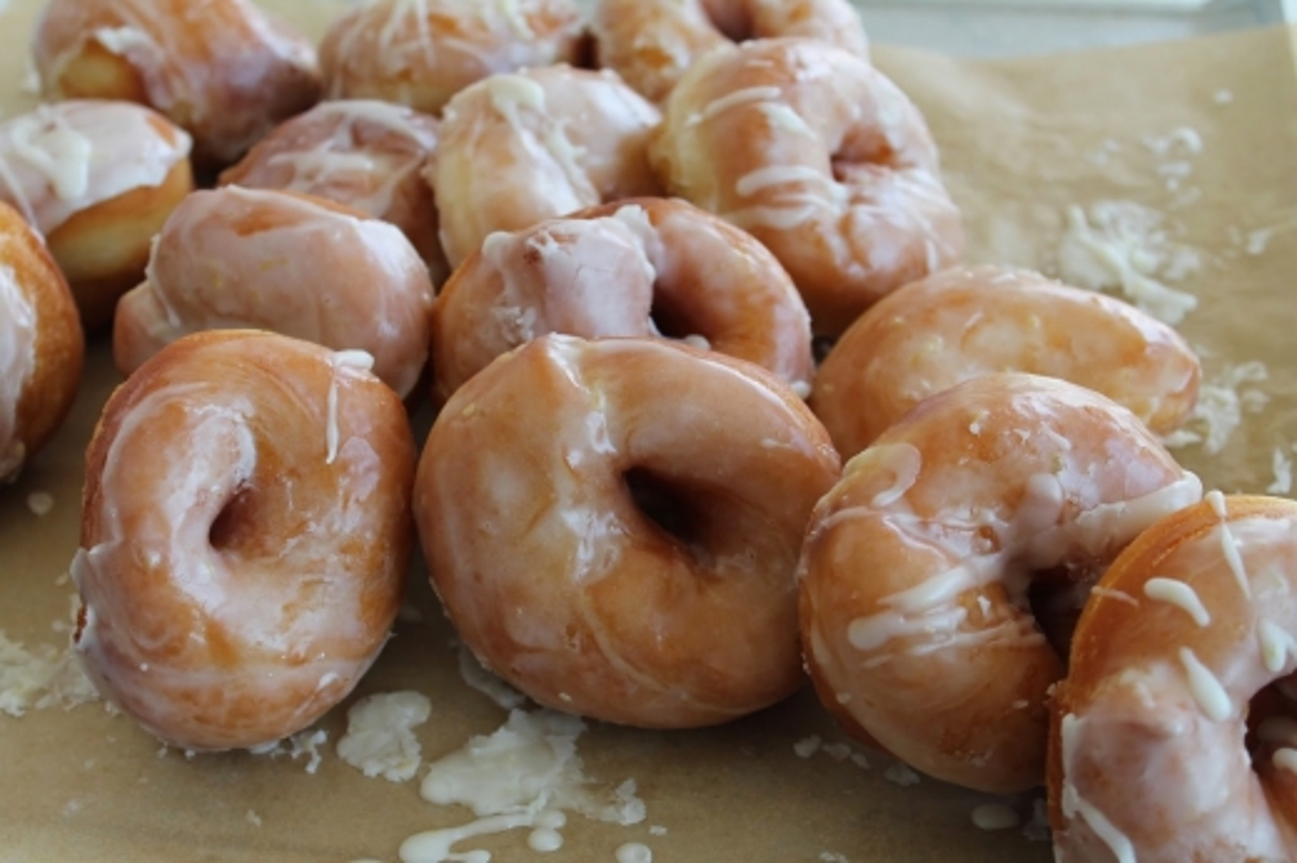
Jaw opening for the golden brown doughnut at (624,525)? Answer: 0.087 meters.
